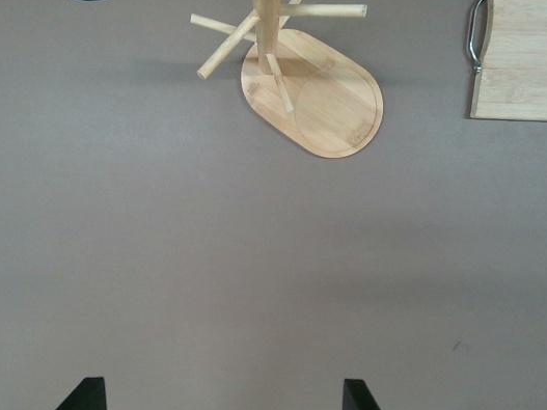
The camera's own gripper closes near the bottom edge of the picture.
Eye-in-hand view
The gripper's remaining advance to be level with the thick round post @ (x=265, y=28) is 10 in.
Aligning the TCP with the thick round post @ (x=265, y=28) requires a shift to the right.
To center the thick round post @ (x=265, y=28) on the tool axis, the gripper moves 1 in to the right and 10 in up.
